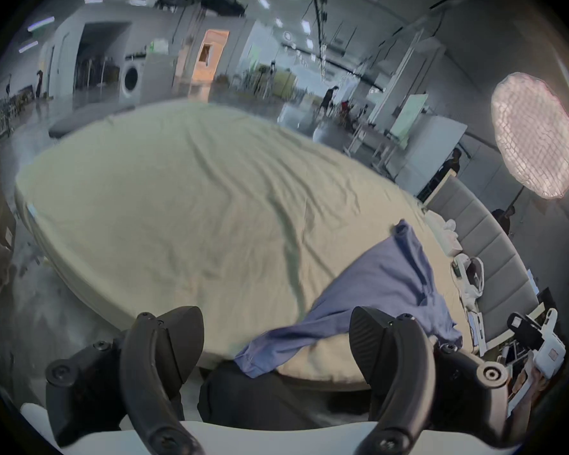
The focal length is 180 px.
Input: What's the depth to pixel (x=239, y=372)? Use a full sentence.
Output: The photo places pixel (x=239, y=372) at a depth of 16.4 centimetres.
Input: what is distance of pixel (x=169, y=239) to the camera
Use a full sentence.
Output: The photo places pixel (x=169, y=239) at a depth of 24.7 centimetres.
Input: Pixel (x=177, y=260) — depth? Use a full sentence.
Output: Pixel (x=177, y=260) sits 23.0 centimetres from the camera.
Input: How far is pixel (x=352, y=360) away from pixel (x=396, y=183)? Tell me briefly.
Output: Straight-line distance, pixel (x=352, y=360) to pixel (x=396, y=183): 393.5 centimetres.
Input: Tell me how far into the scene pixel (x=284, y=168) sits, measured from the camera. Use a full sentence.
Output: In this image, the depth of pixel (x=284, y=168) is roughly 56.3 centimetres.
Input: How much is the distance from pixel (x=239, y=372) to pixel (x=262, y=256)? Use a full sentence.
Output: The distance separating pixel (x=239, y=372) and pixel (x=262, y=256) is roughly 18.1 centimetres.
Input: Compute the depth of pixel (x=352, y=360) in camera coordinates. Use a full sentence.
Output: The photo places pixel (x=352, y=360) at a depth of 21.8 centimetres.
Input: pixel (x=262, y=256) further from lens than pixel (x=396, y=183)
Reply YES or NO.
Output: NO
